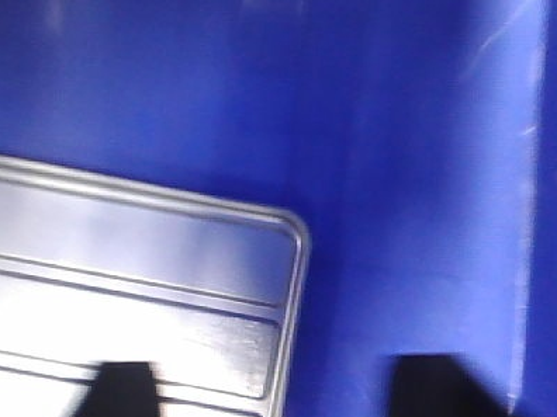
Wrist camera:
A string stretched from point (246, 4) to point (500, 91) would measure 0.139 m.
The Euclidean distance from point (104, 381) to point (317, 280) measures 0.242 m.
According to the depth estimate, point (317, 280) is 0.334 m from the camera.
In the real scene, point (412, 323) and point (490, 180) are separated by 0.083 m, point to point.
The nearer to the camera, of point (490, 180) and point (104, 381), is point (104, 381).
